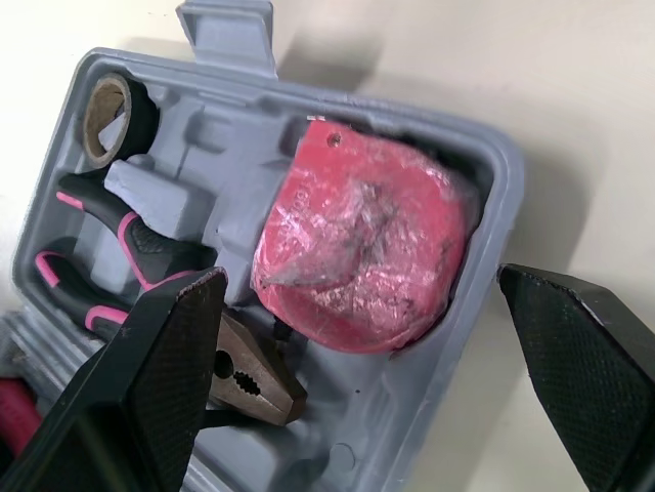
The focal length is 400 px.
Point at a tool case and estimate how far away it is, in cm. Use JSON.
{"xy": [232, 122], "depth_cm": 14.5}
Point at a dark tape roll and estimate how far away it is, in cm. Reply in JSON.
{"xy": [115, 92], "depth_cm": 17.2}
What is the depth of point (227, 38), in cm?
13.4
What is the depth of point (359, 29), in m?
0.128
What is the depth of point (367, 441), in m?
0.104
